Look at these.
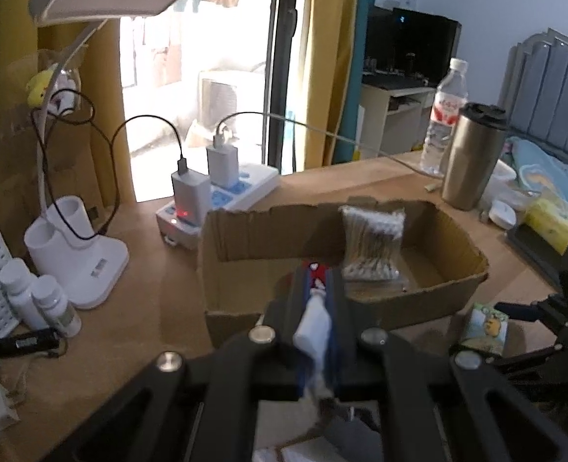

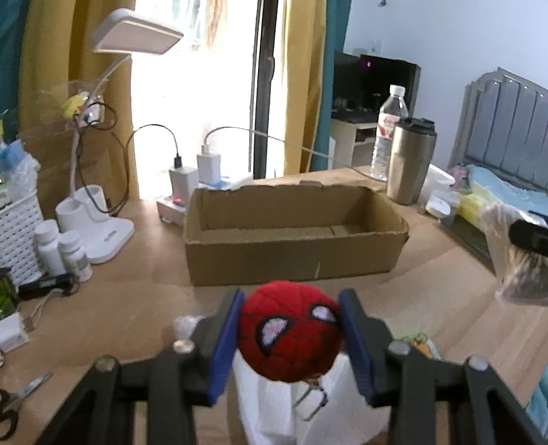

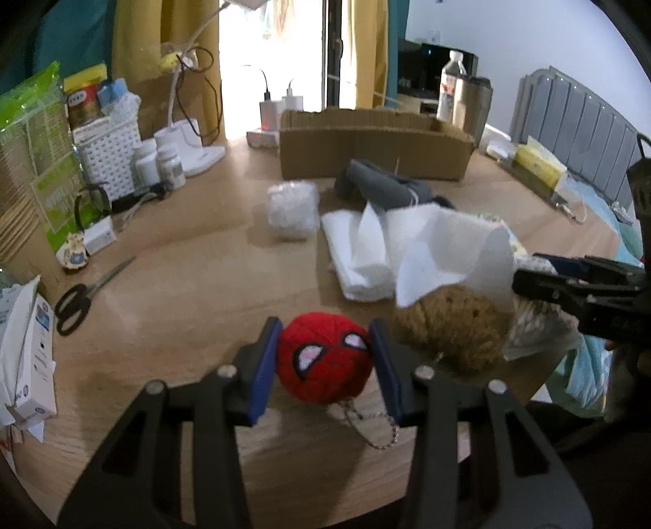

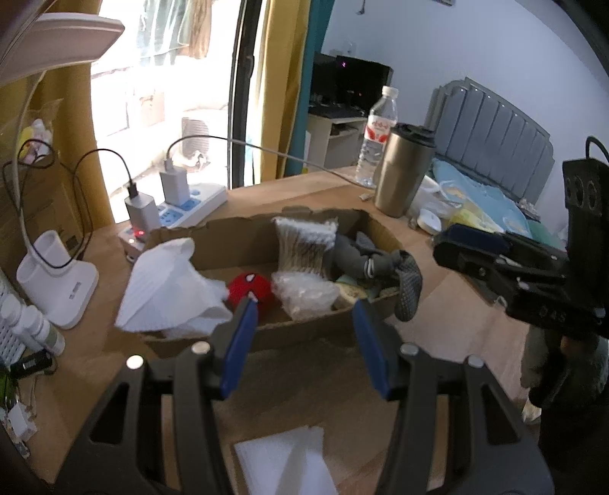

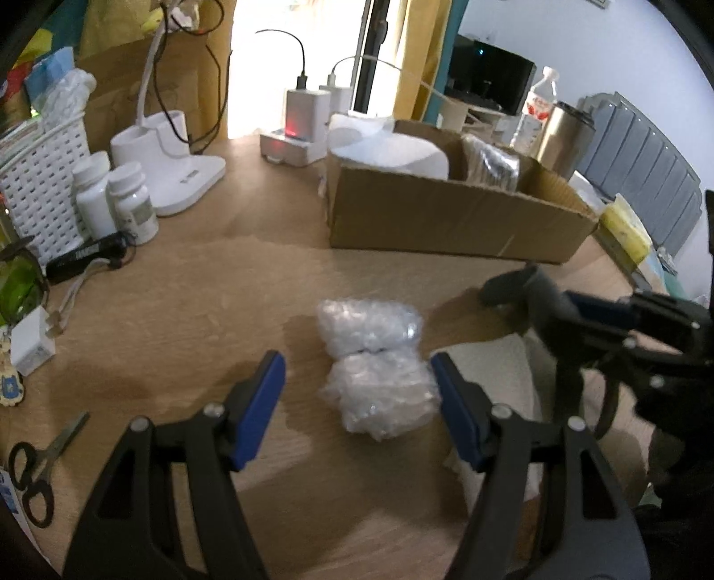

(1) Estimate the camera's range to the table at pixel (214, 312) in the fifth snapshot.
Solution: 14.5 centimetres
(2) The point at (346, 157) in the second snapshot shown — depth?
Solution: 136.9 centimetres
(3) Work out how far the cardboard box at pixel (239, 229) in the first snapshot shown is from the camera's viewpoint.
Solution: 30.8 centimetres
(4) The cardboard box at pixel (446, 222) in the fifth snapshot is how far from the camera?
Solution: 17.7 centimetres
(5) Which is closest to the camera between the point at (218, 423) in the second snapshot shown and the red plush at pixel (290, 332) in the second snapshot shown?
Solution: the red plush at pixel (290, 332) in the second snapshot shown
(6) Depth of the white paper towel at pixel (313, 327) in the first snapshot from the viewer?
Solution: 8.4 centimetres
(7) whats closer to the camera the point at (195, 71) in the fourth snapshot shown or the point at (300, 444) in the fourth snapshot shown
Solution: the point at (300, 444) in the fourth snapshot shown
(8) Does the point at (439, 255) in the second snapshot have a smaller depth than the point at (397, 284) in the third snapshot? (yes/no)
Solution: no
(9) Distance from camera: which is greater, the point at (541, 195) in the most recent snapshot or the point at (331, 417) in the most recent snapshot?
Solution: the point at (541, 195) in the most recent snapshot
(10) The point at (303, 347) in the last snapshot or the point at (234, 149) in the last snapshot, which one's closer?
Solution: the point at (303, 347) in the last snapshot
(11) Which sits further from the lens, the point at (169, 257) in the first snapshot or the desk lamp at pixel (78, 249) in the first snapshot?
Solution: the point at (169, 257) in the first snapshot
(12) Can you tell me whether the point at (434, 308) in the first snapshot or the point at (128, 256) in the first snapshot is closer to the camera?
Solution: the point at (434, 308) in the first snapshot
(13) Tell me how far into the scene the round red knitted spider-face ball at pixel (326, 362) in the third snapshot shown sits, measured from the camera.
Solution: 9.8 centimetres
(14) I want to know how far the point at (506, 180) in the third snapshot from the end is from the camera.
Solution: 33.5 centimetres
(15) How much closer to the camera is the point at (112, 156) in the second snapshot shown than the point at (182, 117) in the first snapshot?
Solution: 162.3 centimetres
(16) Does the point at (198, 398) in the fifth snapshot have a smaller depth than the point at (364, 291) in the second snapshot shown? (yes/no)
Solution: yes
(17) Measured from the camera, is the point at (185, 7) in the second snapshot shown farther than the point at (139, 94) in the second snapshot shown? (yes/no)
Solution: no
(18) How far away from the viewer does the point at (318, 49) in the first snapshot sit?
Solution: 83.4 centimetres
